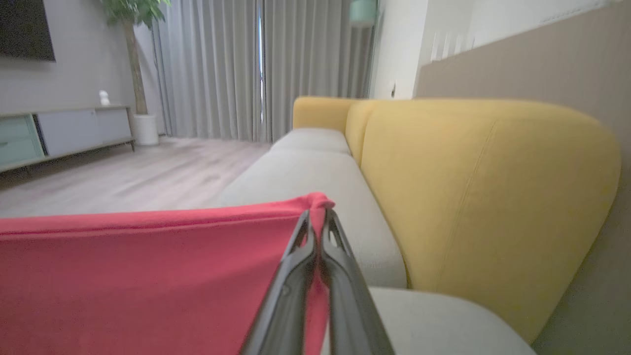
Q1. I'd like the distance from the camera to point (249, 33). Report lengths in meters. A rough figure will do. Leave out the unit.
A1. 3.1

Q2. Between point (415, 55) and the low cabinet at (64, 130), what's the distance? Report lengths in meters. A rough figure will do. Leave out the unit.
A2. 2.7

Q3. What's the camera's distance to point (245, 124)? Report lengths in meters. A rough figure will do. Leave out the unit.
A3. 3.5

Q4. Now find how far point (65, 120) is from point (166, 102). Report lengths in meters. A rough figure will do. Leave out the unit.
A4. 1.8

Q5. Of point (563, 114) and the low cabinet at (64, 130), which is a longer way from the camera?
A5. low cabinet at (64, 130)

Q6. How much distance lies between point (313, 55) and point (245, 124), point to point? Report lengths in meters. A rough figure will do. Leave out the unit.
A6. 1.3

